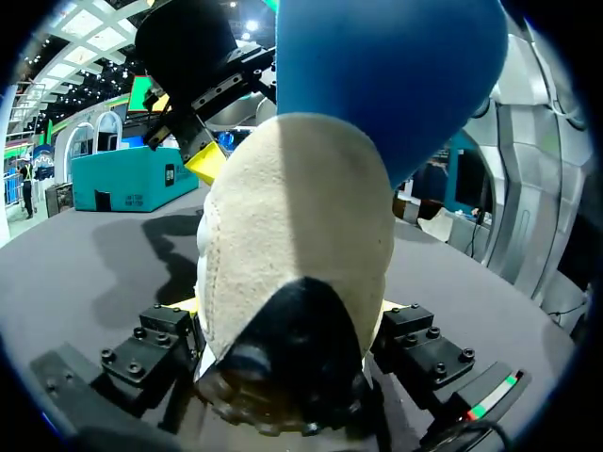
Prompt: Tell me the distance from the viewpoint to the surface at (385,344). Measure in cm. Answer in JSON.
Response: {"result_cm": 6.6}

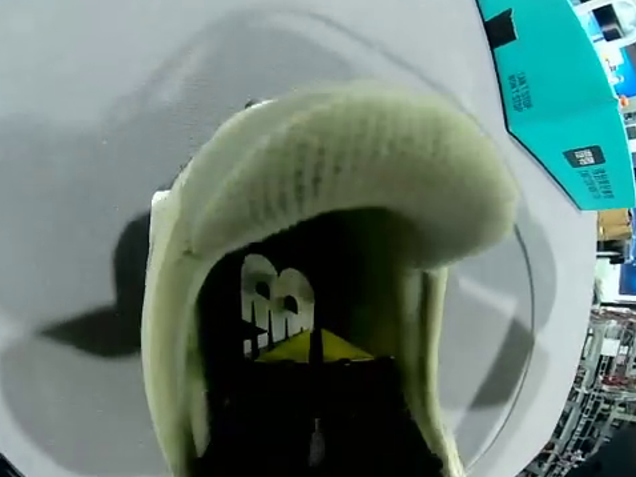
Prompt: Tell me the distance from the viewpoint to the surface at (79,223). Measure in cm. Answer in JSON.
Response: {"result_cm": 10.0}

